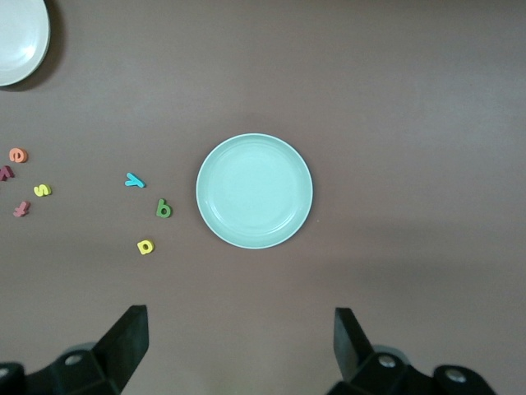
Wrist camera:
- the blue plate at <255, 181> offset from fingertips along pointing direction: 40.4 cm.
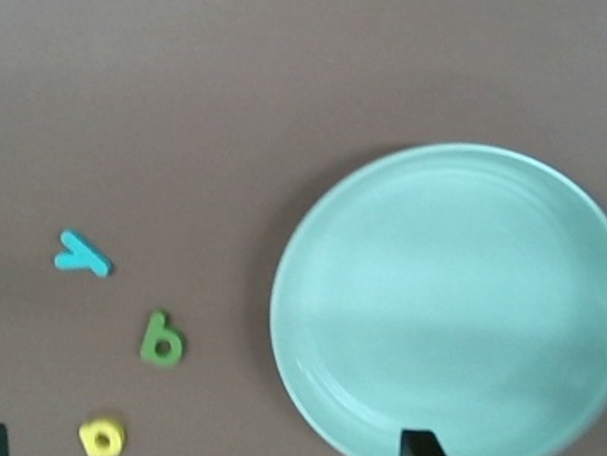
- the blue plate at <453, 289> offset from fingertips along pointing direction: 22.0 cm.
